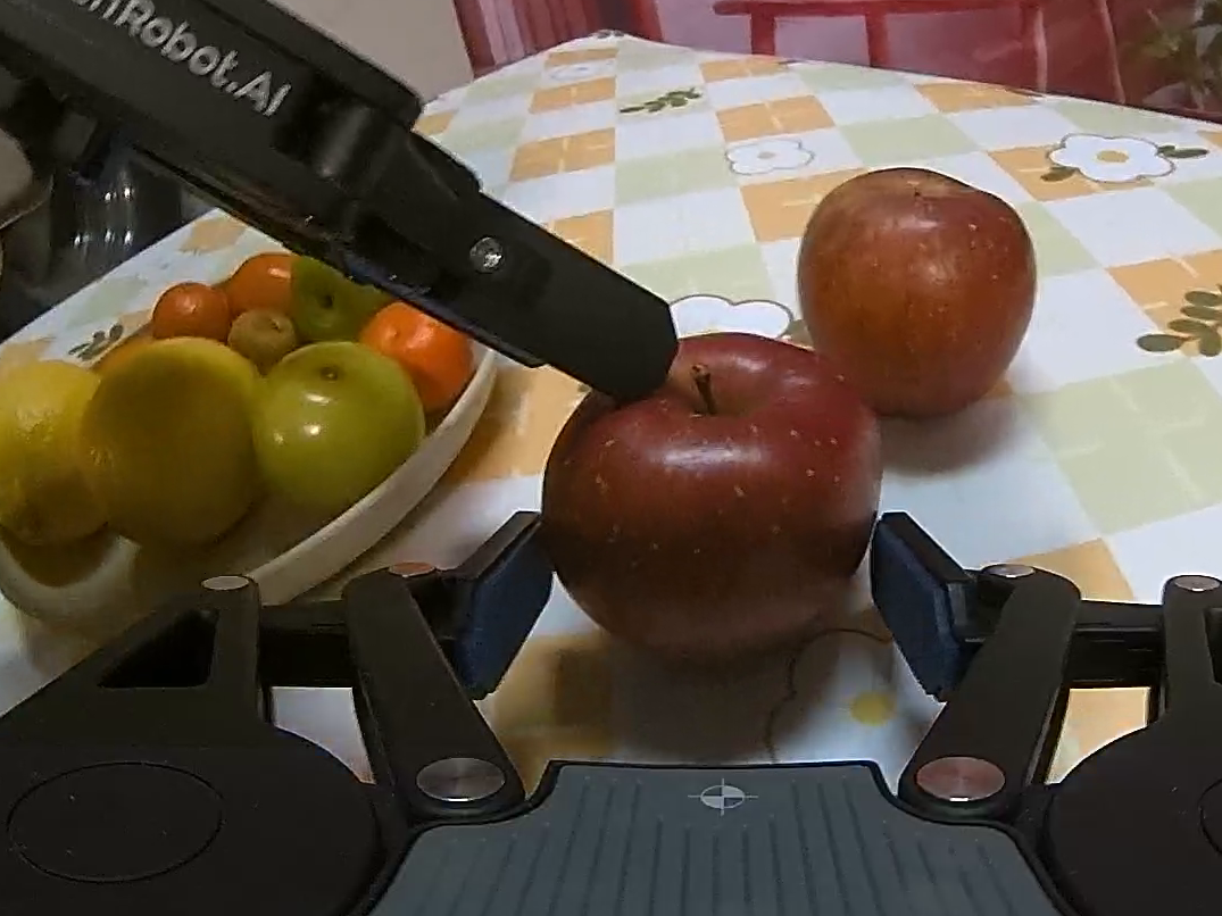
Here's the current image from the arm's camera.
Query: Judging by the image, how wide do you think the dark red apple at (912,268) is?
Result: The dark red apple at (912,268): about 0.058 m.
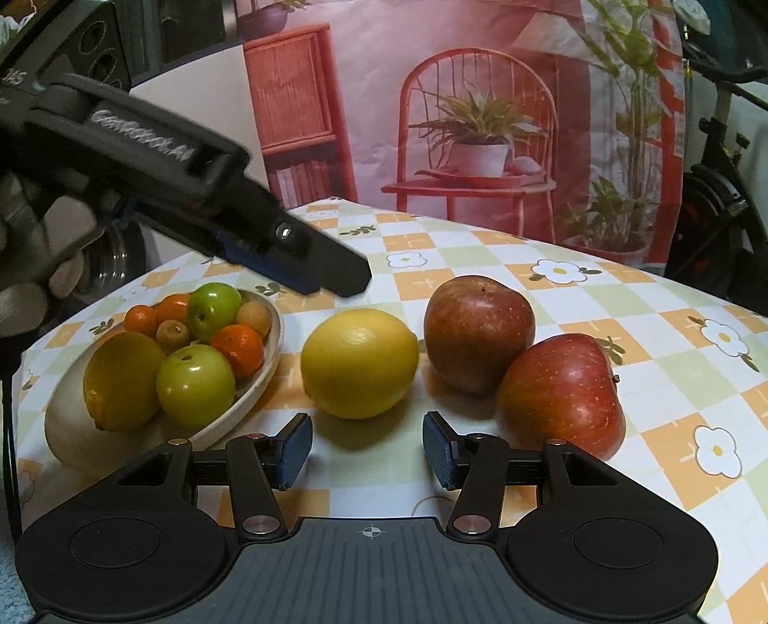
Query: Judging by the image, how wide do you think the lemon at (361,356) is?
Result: The lemon at (361,356): about 0.056 m.
